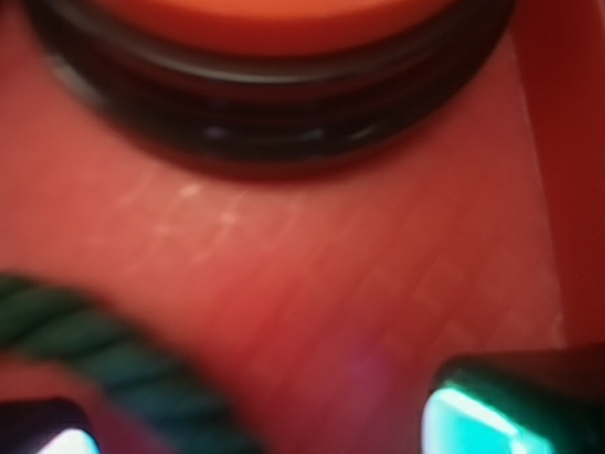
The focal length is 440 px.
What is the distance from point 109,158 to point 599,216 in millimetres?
89

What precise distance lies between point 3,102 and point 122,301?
0.044m

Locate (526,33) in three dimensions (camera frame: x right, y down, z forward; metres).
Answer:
(0.045, -0.039, 0.090)

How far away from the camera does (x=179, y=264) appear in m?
0.077

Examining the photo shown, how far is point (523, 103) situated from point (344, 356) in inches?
2.46

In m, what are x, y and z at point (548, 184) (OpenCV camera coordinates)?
(0.049, -0.008, 0.088)

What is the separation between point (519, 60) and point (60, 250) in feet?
0.319

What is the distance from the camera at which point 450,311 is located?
0.082 metres

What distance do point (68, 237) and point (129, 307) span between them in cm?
1.7

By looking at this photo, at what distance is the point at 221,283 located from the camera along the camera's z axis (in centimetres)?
7.8

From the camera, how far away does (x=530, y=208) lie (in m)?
0.088

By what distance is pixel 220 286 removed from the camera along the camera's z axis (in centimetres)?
7.7

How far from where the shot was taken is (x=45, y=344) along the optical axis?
0.065 meters

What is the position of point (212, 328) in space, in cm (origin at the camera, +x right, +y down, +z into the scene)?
(-1.6, 1.8, 7.6)

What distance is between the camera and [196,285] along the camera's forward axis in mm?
77

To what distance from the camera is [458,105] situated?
0.089 m

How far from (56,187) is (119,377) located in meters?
0.037

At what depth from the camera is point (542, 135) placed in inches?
3.51
